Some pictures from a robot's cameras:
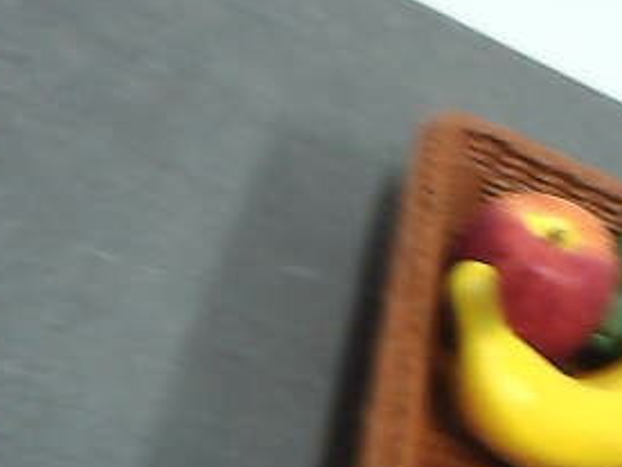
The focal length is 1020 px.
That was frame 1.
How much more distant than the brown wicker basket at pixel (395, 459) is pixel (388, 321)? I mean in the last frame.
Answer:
2.0 inches
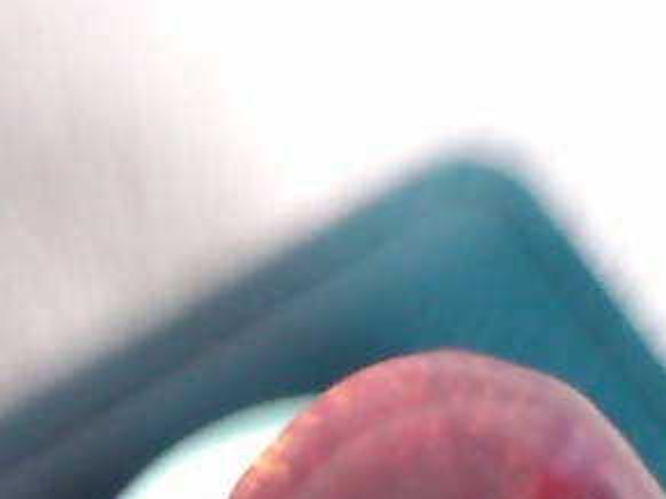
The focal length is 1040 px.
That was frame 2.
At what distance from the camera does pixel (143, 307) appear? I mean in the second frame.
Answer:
11.8 inches
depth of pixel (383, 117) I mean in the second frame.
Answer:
13.0 inches
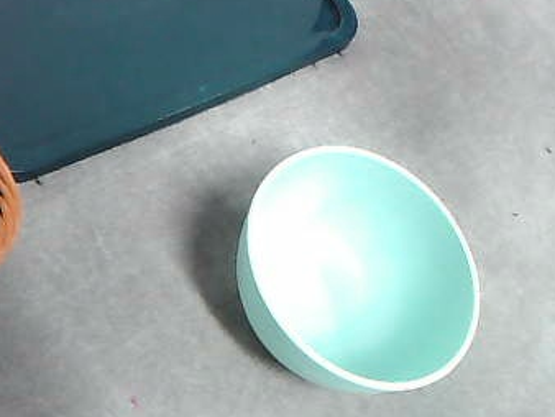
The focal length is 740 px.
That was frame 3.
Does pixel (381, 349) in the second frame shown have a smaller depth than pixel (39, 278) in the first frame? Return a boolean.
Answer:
True
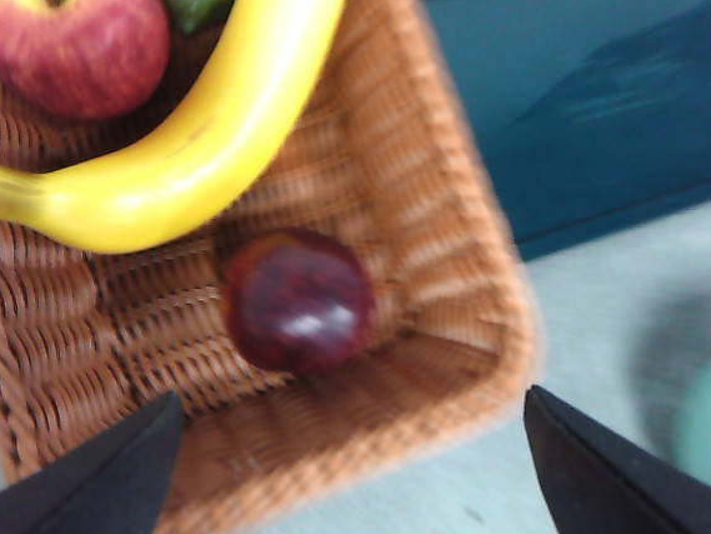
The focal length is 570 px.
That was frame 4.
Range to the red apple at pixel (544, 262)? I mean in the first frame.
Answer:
15.2 inches
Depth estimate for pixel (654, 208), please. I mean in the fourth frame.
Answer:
12.4 inches
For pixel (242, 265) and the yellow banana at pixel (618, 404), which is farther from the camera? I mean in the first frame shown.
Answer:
Pixel (242, 265)
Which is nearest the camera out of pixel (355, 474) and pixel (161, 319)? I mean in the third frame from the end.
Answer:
Pixel (355, 474)
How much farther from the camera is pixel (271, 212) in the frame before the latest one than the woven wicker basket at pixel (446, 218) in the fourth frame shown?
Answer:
5.2 inches
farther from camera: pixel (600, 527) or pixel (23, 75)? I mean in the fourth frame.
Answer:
Pixel (23, 75)
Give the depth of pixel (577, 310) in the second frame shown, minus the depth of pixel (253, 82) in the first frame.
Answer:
-9.9 inches
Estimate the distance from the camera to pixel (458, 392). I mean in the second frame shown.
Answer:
4.3 inches
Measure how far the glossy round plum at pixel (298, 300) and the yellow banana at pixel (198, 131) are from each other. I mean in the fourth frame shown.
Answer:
3.2 inches
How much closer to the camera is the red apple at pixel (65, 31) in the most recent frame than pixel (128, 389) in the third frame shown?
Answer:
4.7 inches
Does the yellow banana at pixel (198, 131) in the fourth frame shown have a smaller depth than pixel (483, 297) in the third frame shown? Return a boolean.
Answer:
True
